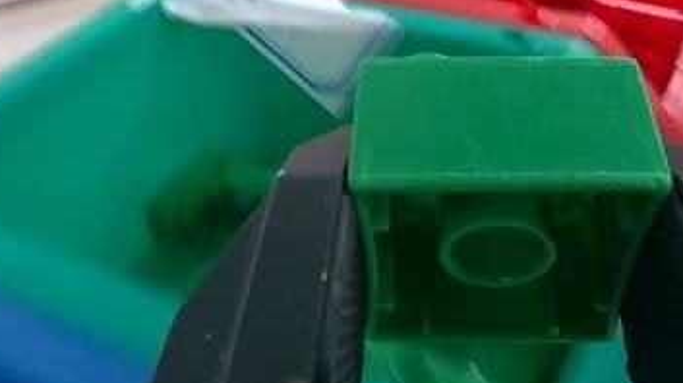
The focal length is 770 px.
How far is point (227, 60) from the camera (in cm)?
24.2
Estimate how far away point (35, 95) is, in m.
0.198
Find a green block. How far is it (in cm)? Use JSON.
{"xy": [509, 178], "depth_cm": 7.4}
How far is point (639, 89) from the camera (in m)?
0.082
